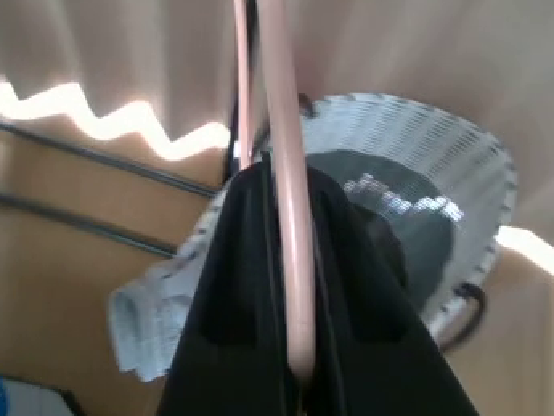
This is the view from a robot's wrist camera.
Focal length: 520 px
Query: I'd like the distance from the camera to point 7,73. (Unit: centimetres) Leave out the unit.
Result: 109.3
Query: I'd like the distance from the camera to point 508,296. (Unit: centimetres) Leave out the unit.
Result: 121.3
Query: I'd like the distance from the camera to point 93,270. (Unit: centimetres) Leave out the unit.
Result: 103.6
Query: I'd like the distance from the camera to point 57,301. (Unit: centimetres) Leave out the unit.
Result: 100.4
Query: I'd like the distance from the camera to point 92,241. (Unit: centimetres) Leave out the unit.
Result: 105.5
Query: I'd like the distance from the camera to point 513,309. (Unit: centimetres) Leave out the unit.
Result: 120.1
